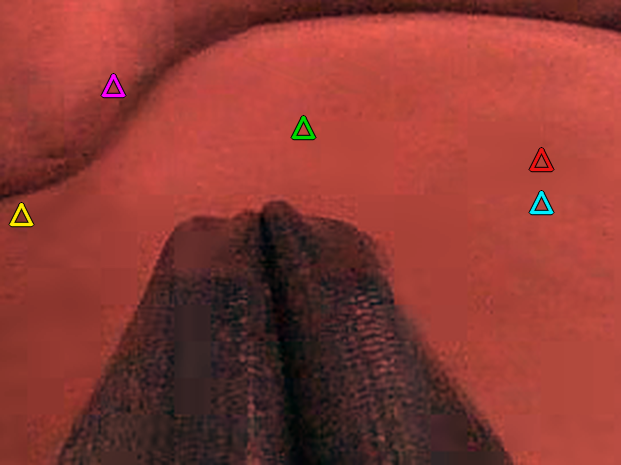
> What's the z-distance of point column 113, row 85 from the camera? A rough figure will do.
around 59 cm
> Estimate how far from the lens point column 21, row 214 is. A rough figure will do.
around 56 cm
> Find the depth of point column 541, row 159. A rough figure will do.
around 64 cm
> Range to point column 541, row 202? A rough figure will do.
around 61 cm
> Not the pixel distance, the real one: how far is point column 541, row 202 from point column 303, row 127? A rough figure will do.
around 16 cm
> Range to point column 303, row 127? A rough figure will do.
around 64 cm
